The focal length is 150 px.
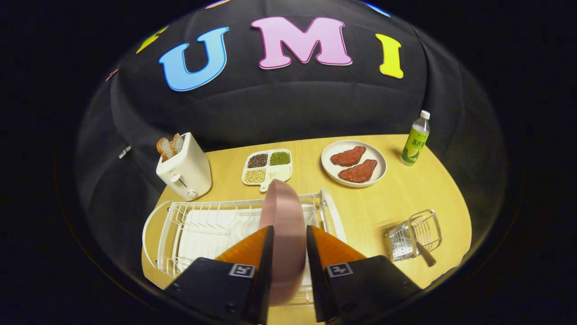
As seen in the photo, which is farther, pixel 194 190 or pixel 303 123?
pixel 303 123

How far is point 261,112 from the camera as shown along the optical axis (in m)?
0.50

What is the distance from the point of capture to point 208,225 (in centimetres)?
31.2

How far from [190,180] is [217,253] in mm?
229

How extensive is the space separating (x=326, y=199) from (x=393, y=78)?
67.7cm

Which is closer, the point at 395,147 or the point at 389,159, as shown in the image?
the point at 389,159

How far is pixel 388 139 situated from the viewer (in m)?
0.51

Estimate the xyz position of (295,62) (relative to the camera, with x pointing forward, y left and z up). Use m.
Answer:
(0.368, -0.008, 0.402)

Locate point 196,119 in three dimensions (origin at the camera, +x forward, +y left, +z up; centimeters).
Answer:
(47.0, 38.6, 22.4)

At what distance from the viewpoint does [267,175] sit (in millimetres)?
413

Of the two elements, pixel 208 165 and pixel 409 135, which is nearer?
pixel 409 135

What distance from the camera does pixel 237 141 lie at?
57.6cm

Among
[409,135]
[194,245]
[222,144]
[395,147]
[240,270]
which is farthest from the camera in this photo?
[222,144]

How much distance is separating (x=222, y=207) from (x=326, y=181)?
0.956ft

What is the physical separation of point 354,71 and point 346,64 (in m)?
0.04

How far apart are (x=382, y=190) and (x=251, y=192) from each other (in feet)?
1.17

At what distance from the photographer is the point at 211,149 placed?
589 millimetres

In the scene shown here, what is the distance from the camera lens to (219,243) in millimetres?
277

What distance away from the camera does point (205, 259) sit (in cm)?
6.4

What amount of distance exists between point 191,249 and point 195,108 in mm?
548

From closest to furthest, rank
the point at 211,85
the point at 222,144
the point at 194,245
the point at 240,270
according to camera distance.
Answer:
the point at 240,270 < the point at 194,245 < the point at 211,85 < the point at 222,144

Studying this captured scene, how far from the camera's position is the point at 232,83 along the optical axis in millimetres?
394

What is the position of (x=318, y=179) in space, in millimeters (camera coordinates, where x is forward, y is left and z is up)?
(402, -71, -35)
